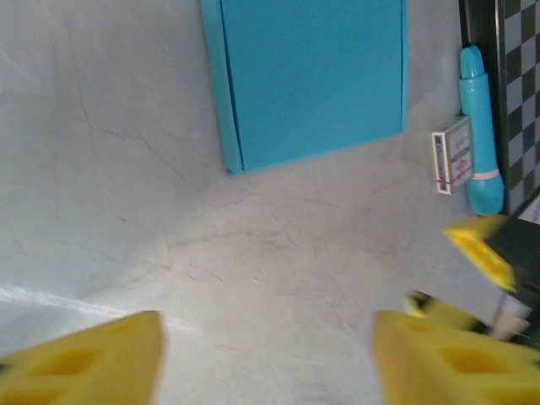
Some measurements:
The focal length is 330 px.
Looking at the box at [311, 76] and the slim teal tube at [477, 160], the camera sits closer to the box.
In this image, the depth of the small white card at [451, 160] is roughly 42.9 centimetres.
